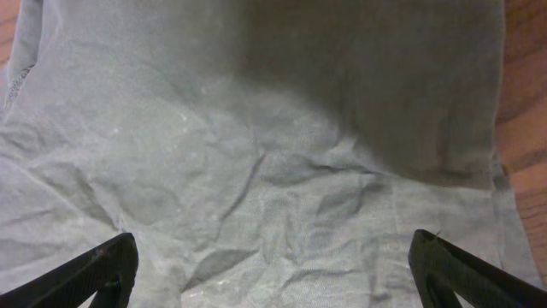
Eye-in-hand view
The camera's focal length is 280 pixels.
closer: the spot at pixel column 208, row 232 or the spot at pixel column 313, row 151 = the spot at pixel column 313, row 151
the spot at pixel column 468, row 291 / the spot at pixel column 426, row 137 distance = 9.2 cm
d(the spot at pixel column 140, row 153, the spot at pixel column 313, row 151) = 11.9 cm
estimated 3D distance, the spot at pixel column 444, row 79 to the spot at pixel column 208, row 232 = 16.4 cm
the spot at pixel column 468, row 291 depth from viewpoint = 6.6 cm
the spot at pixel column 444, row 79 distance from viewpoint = 13.5 cm
